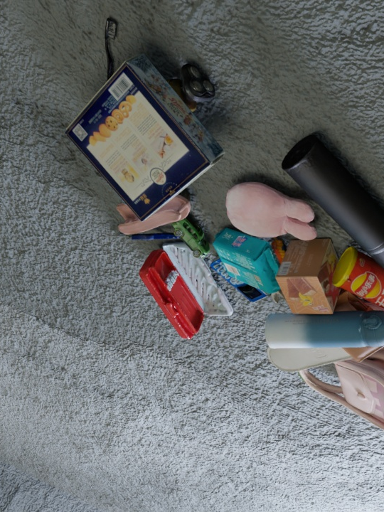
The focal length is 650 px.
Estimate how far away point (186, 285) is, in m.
1.23
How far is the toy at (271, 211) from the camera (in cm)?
106.6
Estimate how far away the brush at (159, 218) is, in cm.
114.7
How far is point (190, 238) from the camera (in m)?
1.16
